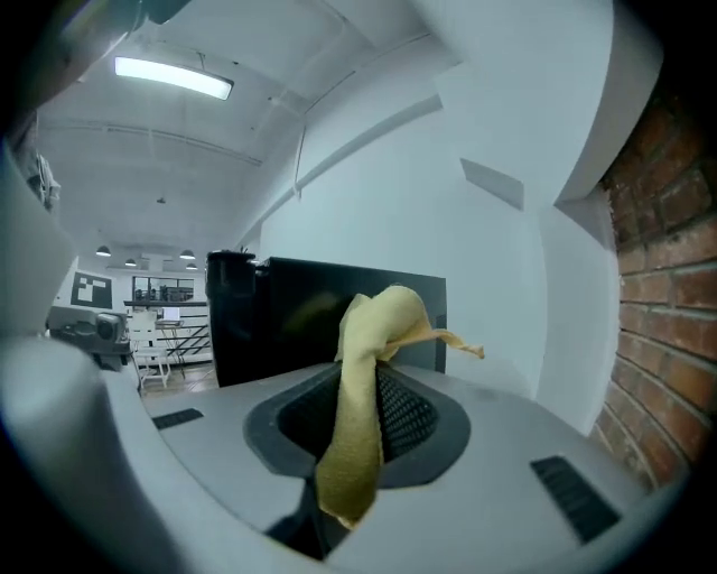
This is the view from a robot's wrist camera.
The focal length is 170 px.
What depth does the camera see the cloth at? Reply in plain English. If something is missing from the image, reply skip. 9.4 centimeters from the camera.
